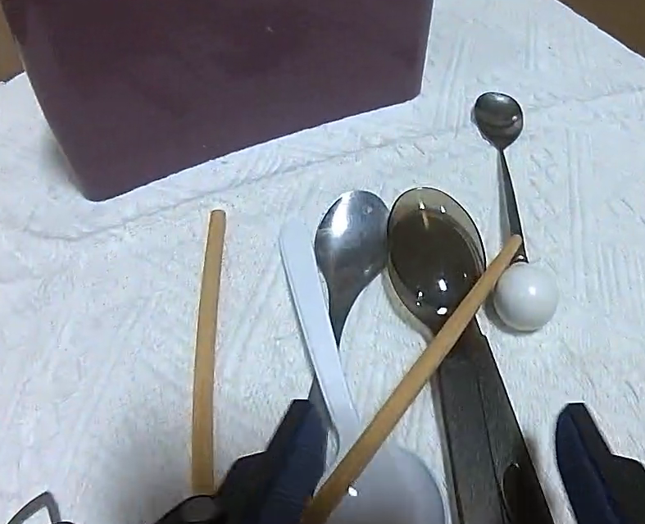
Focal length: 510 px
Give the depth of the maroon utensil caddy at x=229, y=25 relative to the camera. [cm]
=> 17.2 cm
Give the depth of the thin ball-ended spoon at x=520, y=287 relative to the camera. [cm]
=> 13.1 cm
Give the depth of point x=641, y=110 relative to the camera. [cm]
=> 20.8 cm
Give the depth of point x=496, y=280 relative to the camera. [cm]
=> 14.0 cm
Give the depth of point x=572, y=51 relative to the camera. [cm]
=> 25.5 cm
